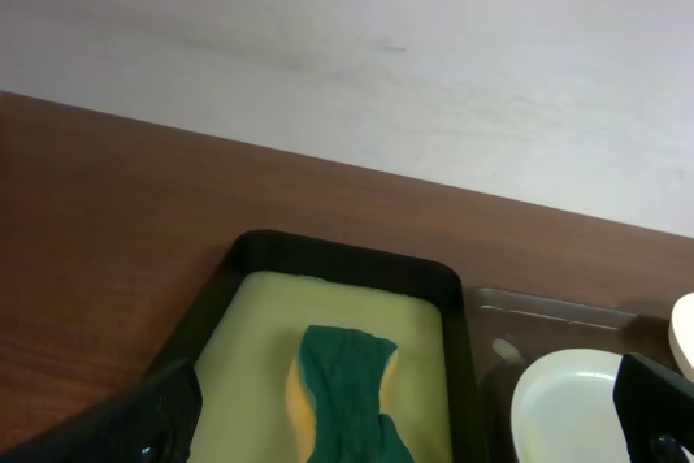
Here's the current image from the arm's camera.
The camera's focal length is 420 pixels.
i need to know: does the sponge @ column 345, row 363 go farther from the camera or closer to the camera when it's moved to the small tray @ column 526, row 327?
Farther.
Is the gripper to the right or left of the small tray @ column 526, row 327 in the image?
Left.
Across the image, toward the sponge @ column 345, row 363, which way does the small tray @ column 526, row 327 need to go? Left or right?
Left.
